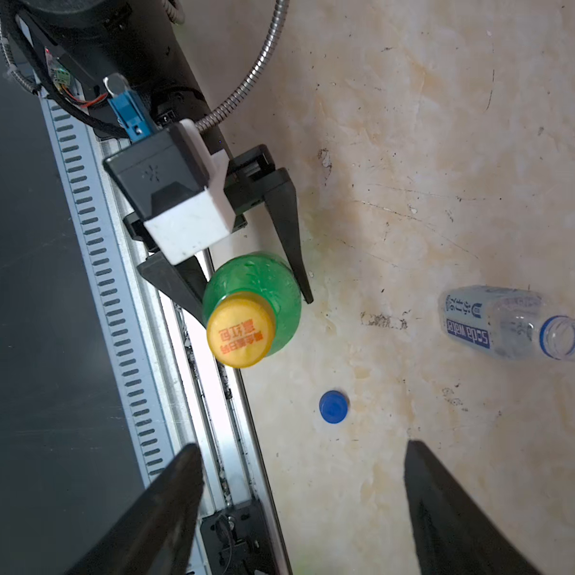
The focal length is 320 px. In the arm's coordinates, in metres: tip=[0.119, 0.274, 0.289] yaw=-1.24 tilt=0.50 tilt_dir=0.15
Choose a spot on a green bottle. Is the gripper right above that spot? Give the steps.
Green bottle: at (274, 284)
Going straight down, the gripper lands at: (283, 337)
Gap right in the picture ≈ -0.009 m
Gap up in the picture ≈ 0.053 m
Picture right, in the arm's axes = (cos(yaw), sin(yaw)) = (cos(-1.24), sin(-1.24)) = (0.325, -0.946)
Picture up, in the arm's axes = (-sin(yaw), cos(yaw)) = (0.946, 0.325)
Move = gap right · picture right + gap up · picture up = -0.009 · (0.325, -0.946) + 0.053 · (0.946, 0.325) = (0.047, 0.026) m
Goal = tip + move = (0.119, 0.274) + (0.047, 0.026) = (0.166, 0.300) m
Length of the move = √(0.047² + 0.026²) = 0.054 m
Lined up (within 0.02 m)? 0.054 ≥ 0.02, so no
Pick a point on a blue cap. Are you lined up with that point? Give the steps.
Blue cap: at (333, 407)
Going straight down, the gripper lands at: (283, 337)
Gap right in the picture ≈ 0.058 m
Gap up in the picture ≈ -0.074 m
Picture right, in the arm's axes = (cos(yaw), sin(yaw)) = (cos(-1.24), sin(-1.24)) = (0.325, -0.946)
Picture up, in the arm's axes = (-sin(yaw), cos(yaw)) = (0.946, 0.325)
Move = gap right · picture right + gap up · picture up = 0.058 · (0.325, -0.946) + (-0.074) · (0.946, 0.325) = (-0.051, -0.079) m
Goal = tip + move = (0.119, 0.274) + (-0.051, -0.079) = (0.068, 0.195) m
Length of the move = √((-0.051)² + (-0.079)²) = 0.094 m
Lined up (within 0.02 m)? 0.094 ≥ 0.02, so no
